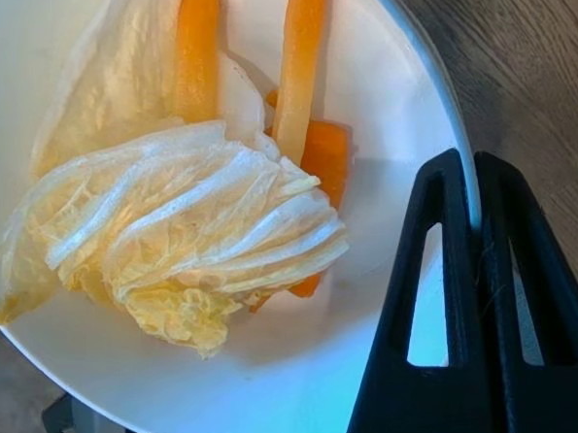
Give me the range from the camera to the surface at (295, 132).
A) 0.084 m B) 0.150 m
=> B
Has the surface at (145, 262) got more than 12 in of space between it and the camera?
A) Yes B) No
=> B
